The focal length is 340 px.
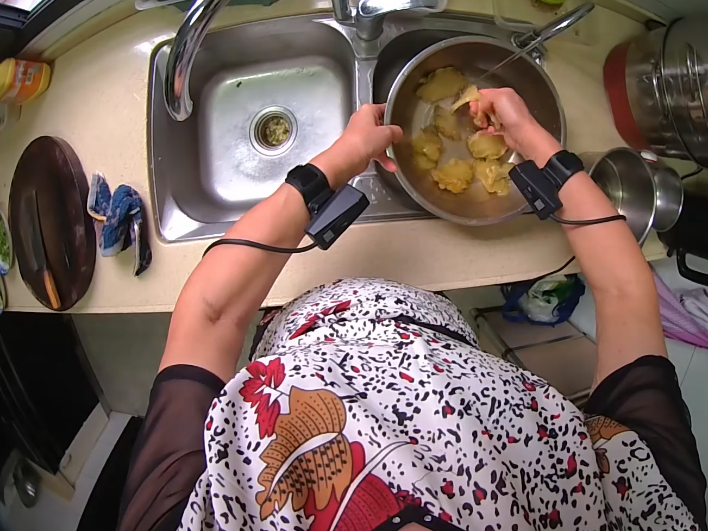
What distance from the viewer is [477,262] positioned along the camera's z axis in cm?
56.8

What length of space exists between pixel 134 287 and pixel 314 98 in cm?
53.4

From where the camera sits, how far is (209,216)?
64.4cm

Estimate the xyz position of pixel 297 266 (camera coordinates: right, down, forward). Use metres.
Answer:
(-0.096, 0.001, 0.564)

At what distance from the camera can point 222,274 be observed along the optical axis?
305mm

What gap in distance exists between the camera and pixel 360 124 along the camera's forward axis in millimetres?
386

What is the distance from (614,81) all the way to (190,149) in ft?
2.78

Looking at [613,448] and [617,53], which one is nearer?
[613,448]

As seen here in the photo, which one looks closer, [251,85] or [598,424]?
[598,424]

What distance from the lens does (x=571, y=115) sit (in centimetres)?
47.1

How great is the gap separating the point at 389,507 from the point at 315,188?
30.4 cm

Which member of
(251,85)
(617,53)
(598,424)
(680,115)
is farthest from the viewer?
(251,85)

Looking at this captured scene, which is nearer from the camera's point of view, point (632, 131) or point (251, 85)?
point (632, 131)

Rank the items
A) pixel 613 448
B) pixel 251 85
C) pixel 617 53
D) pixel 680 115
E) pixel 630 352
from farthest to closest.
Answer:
pixel 251 85, pixel 617 53, pixel 680 115, pixel 630 352, pixel 613 448

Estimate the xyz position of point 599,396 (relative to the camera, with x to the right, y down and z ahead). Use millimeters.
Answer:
(209, 122, 221)

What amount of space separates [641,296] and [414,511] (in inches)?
11.86

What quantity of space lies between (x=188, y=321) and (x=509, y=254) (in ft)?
1.70

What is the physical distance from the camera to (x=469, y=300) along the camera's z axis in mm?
1489

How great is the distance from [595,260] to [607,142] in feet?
1.18

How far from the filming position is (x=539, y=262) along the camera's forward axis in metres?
0.56

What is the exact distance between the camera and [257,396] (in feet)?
0.69

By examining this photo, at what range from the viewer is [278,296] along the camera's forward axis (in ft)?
1.90

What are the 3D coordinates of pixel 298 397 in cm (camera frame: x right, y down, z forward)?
(-4.0, 8.7, 21.0)
